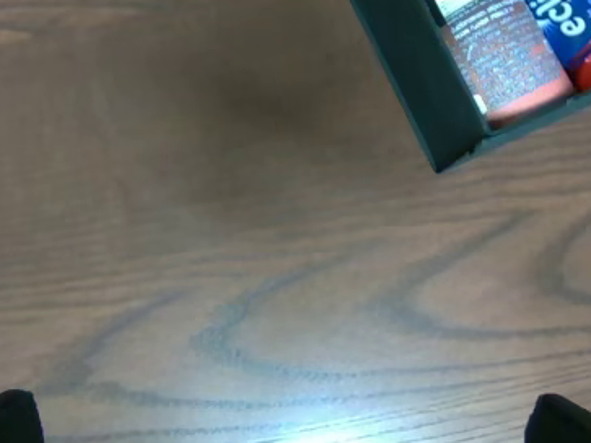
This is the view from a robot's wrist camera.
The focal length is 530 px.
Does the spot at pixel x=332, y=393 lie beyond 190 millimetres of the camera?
Yes

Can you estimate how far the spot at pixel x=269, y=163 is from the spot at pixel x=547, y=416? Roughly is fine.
258 millimetres

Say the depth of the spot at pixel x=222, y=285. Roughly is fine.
320 millimetres

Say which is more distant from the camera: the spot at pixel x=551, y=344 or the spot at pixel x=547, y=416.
The spot at pixel x=551, y=344

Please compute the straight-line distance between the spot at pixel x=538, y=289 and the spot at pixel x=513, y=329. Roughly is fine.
29 millimetres

